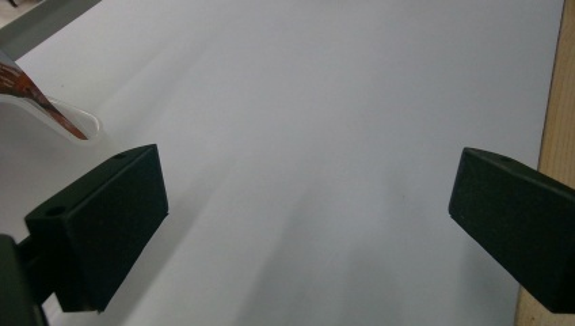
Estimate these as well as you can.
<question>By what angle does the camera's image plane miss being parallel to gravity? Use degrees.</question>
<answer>52</answer>
